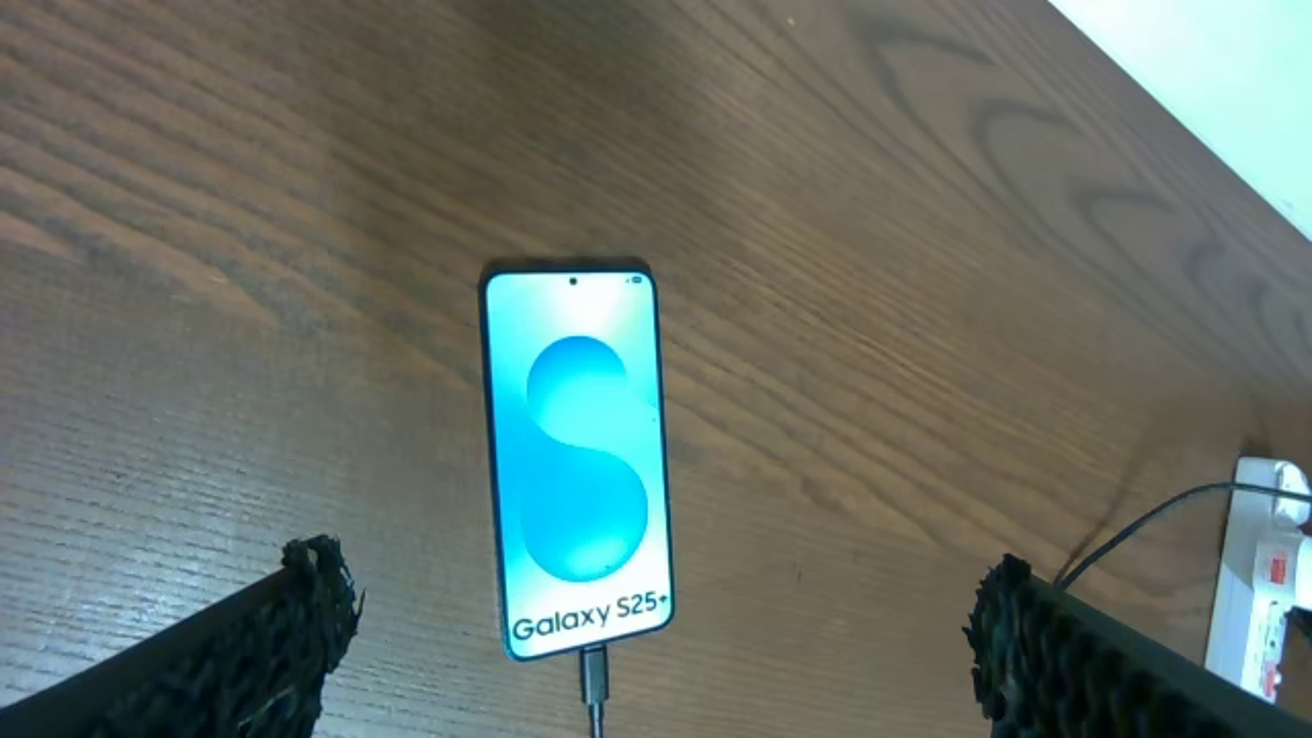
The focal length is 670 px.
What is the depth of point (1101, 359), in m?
0.44
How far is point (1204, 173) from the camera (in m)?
0.50
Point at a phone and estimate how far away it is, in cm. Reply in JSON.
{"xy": [570, 320], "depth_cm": 27.3}
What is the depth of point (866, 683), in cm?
35.3
